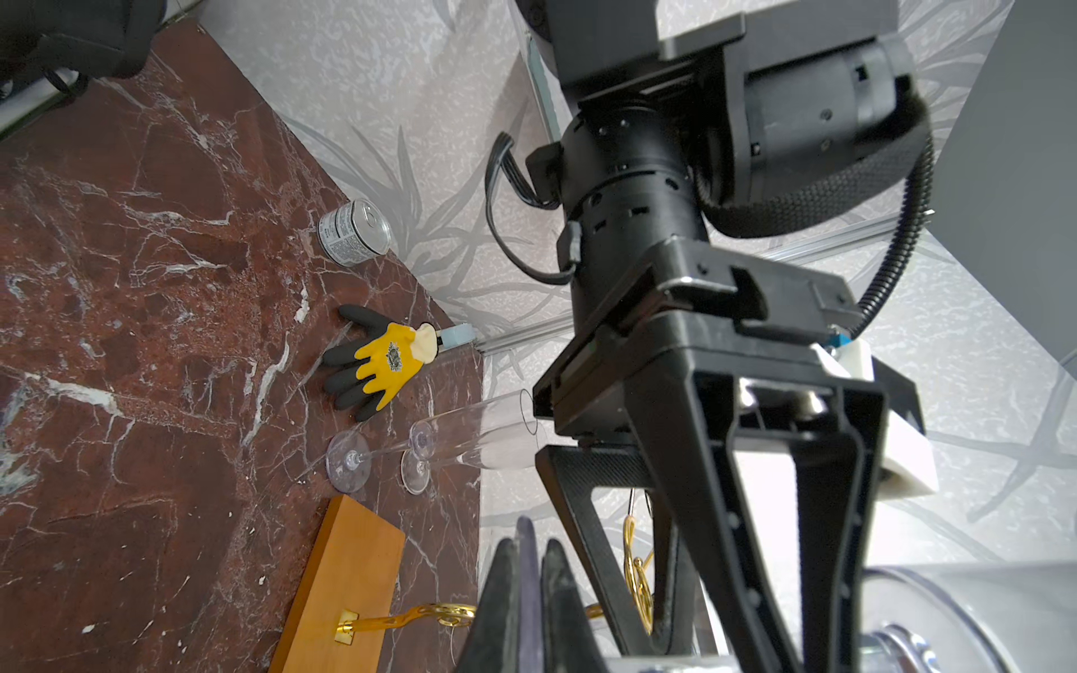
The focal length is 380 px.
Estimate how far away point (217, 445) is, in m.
0.337
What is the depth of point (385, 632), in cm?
46.1
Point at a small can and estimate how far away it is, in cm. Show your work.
Position in the image: (353, 227)
Endpoints: (322, 246), (386, 220)
Size in pixels = √((386 − 322)² + (246 − 220)²) = 69 px
Actual size ≈ 9.5 cm
Depth = focal length × actual size ÷ size in pixels = 380 × 9.5 ÷ 69 = 52.3 cm
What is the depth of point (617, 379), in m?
0.095
